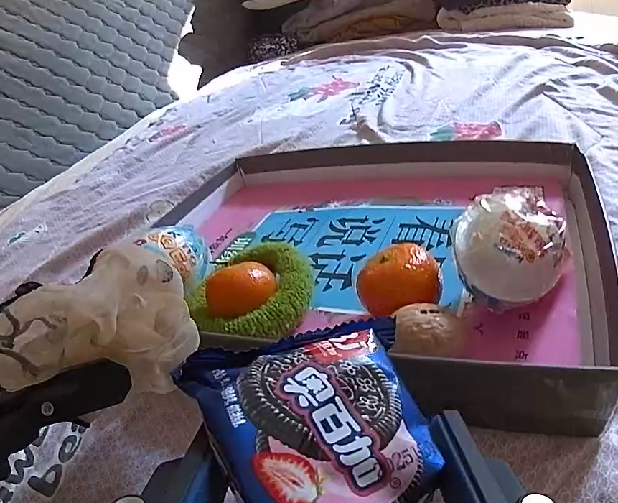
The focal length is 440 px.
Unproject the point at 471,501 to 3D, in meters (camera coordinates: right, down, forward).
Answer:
(0.033, 0.050, 0.075)

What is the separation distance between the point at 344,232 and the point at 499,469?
0.737 ft

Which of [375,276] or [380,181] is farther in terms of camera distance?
[380,181]

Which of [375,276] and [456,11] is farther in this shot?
[456,11]

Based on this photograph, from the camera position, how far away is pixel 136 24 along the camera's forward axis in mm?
989

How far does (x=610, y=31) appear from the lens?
2.643ft

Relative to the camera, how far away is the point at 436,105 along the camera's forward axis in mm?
490

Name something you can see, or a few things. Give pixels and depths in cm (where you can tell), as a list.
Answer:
- blue cookie packet (326, 437): 9.3 cm
- green ring (296, 292)
- walnut (430, 333): 16.1 cm
- white wrapped ball (512, 257): 16.5 cm

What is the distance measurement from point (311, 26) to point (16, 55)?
871 mm

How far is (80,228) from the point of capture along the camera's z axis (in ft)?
1.528

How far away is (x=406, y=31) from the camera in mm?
1149

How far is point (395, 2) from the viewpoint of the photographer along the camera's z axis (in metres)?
1.143

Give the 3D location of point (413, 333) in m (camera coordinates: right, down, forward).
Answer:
(0.040, 0.031, 0.162)

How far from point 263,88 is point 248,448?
30.25 inches

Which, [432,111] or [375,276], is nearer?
[375,276]

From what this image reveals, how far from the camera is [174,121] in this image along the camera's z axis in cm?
76.2

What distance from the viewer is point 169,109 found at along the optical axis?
2.817 feet

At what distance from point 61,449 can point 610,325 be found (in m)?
0.272
